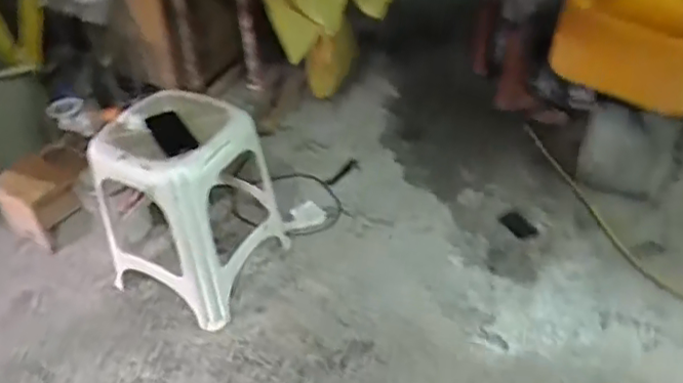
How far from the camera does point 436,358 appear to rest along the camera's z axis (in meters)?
1.52

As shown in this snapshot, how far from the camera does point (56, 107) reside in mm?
1938

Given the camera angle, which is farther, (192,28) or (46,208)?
(192,28)

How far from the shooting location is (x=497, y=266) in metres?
1.85

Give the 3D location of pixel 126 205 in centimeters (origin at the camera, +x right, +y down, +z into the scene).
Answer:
(-62.7, 4.0, 185.2)

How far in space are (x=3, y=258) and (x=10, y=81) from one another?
51.1 cm

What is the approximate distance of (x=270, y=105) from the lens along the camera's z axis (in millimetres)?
2309

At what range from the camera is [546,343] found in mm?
1527

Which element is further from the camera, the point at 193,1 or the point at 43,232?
the point at 193,1

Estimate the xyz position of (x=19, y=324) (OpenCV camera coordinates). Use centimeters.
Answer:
(-80.9, 33.4, 159.7)

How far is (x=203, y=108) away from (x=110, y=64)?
0.89 metres

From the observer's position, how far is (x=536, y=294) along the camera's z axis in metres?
1.72

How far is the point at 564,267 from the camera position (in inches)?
68.23

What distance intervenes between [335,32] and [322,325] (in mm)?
861

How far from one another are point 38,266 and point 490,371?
1.29 m

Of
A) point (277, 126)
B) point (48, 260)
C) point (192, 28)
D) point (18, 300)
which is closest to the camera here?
point (18, 300)

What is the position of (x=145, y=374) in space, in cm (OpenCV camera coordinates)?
(-47.6, 44.3, 153.7)

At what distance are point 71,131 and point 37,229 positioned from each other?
0.33 meters

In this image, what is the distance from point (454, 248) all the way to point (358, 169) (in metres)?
0.47

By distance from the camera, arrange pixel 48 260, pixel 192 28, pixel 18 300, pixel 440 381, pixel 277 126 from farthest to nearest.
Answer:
pixel 277 126 > pixel 192 28 > pixel 48 260 > pixel 18 300 > pixel 440 381

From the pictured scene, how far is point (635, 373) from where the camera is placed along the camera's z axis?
1.55m

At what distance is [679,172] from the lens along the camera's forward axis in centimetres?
203.9

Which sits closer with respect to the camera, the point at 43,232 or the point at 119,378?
the point at 119,378
